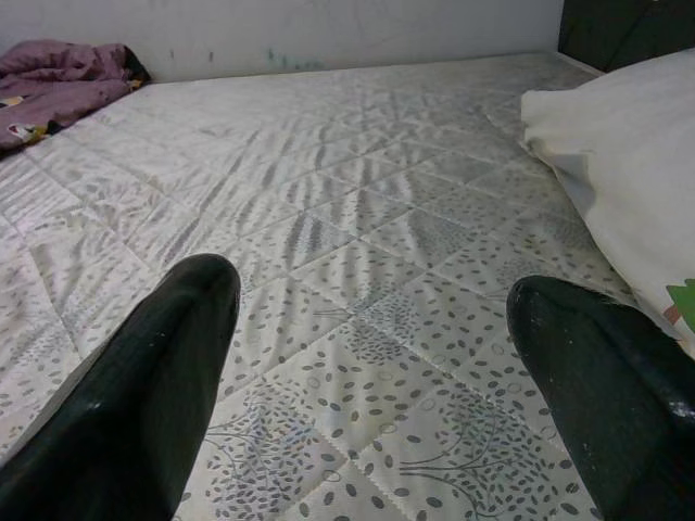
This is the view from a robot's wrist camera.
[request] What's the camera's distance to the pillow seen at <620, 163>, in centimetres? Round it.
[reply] Roughly 43 cm.
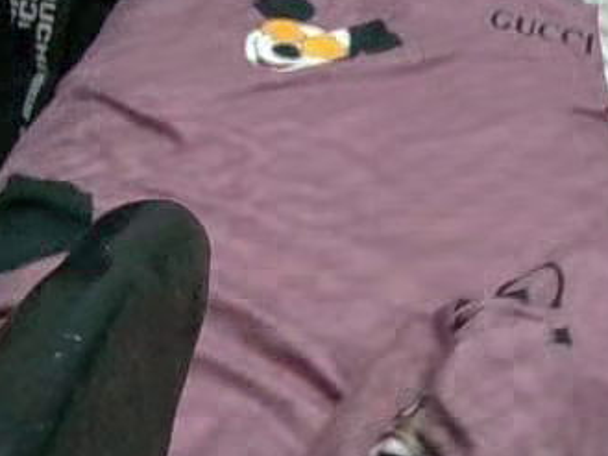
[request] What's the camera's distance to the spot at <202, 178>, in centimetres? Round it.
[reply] Roughly 47 cm.
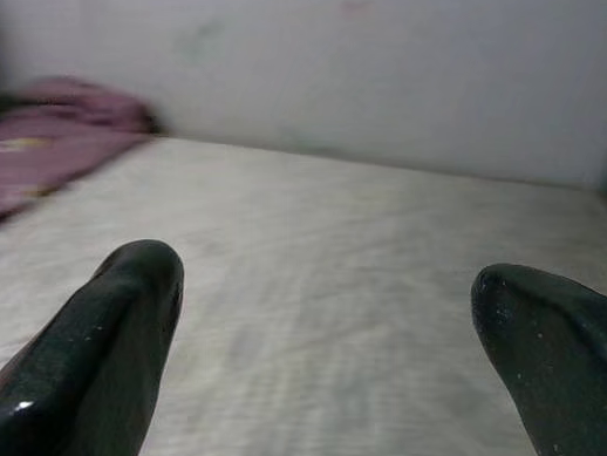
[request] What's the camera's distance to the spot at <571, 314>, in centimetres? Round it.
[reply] Roughly 7 cm.
